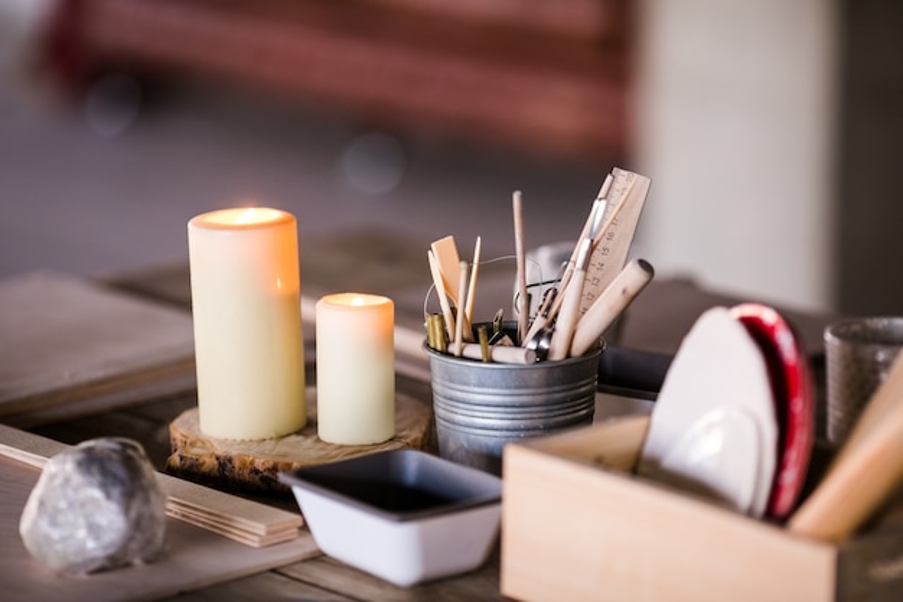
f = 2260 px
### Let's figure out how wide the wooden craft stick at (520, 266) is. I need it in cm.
Around 0.6cm

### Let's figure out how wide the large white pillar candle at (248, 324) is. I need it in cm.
Around 7.9cm

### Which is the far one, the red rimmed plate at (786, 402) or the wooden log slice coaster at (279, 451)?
The wooden log slice coaster

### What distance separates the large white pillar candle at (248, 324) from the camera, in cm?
Around 171.8cm

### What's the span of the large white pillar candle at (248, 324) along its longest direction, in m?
Around 0.174m

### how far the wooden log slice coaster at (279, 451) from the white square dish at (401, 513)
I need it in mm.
Around 182mm

